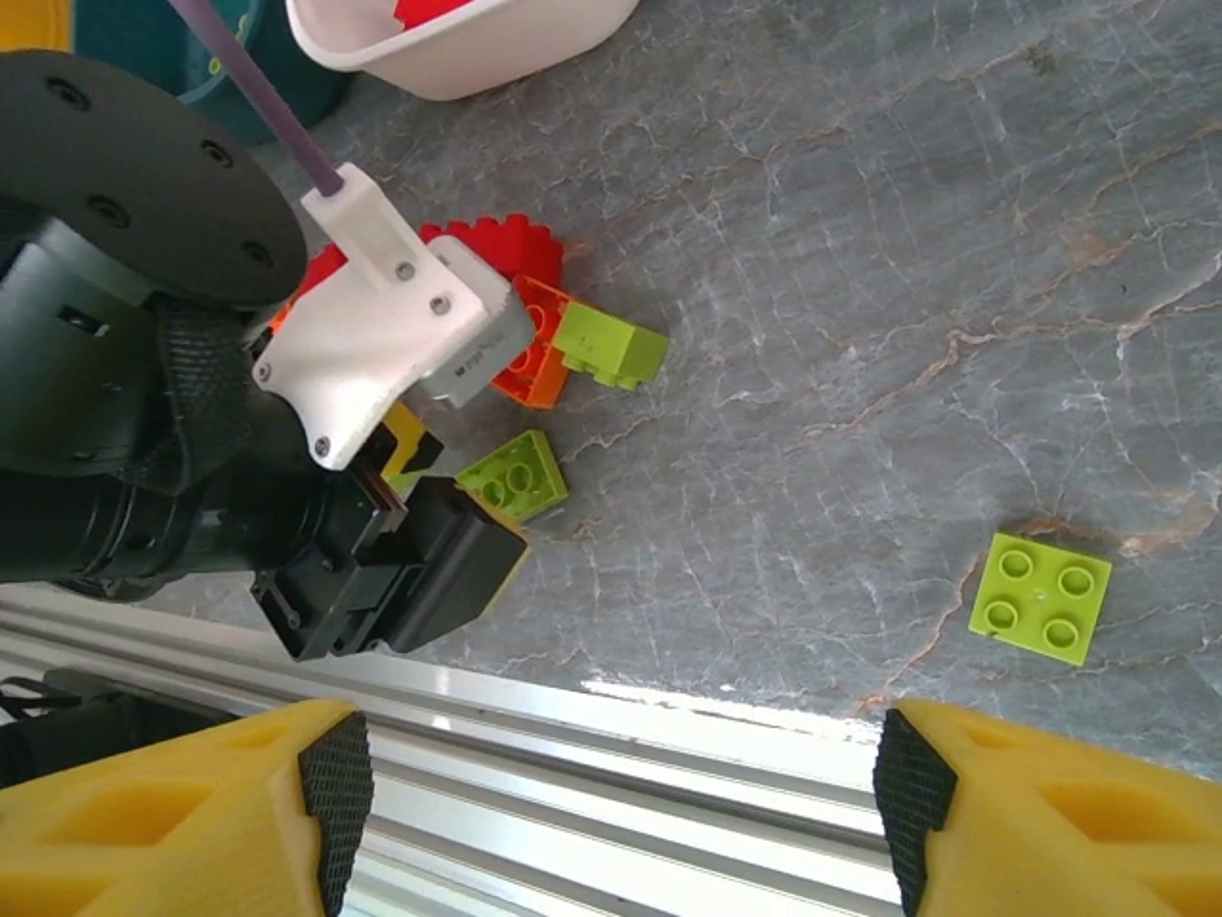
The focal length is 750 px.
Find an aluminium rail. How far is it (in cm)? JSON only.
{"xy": [726, 736], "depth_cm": 28.5}
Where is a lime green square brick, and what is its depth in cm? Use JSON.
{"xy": [1041, 597], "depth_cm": 21.8}
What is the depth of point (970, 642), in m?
0.245
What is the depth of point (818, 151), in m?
0.274
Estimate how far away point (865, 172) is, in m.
0.265
